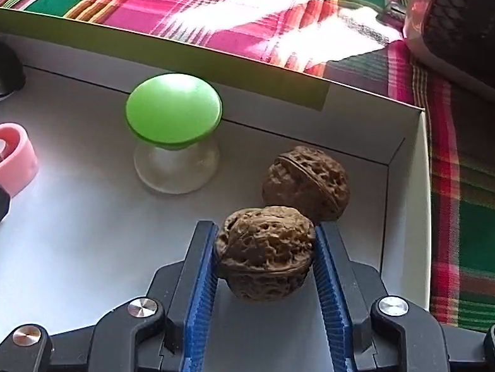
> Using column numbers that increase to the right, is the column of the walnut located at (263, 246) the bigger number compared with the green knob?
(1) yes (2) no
1
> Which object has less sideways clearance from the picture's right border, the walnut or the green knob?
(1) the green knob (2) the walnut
2
